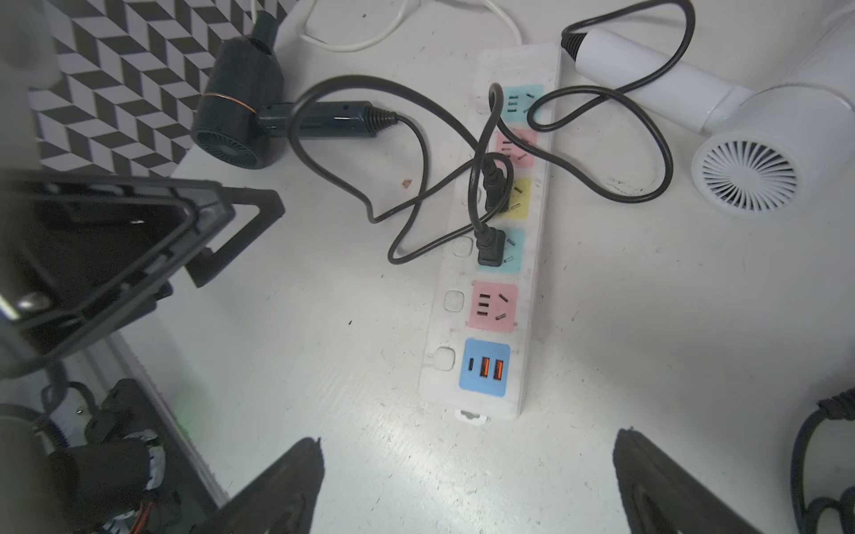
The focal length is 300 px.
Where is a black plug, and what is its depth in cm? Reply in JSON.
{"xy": [491, 240], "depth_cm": 22.0}
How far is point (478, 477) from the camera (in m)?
0.224
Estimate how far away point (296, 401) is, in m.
0.274
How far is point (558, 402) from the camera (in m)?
0.223
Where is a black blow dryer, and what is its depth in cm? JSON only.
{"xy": [242, 115], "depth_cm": 31.7}
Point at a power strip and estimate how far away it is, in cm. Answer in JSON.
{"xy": [479, 330], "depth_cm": 22.1}
